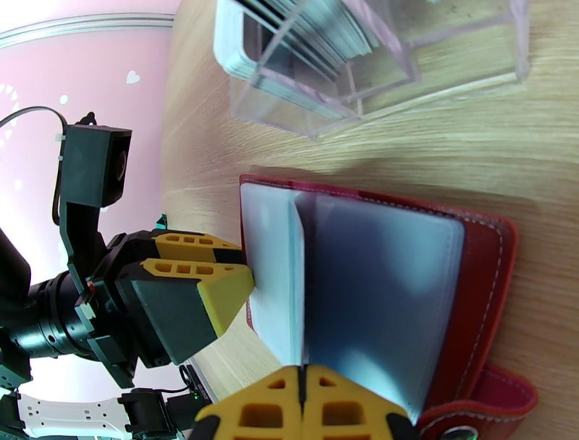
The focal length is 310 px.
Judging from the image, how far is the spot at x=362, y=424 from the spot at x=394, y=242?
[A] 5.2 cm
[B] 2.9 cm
A
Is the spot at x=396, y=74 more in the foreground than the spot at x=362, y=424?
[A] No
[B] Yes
A
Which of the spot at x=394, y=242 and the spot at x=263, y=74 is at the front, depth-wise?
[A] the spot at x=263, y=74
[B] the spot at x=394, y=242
A
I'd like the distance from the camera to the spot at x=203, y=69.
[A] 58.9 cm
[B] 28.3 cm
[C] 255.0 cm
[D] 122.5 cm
B
